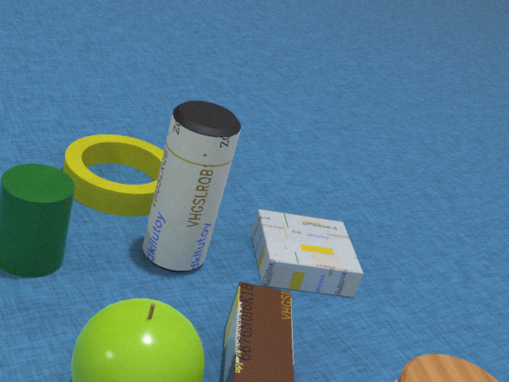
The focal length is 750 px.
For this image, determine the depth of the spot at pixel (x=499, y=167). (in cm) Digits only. 98.0
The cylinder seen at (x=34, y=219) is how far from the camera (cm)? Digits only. 53.8
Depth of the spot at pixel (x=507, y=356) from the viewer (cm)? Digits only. 63.4
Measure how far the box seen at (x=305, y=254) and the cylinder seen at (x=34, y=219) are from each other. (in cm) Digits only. 22.6
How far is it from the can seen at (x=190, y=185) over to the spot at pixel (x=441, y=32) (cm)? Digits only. 105.8
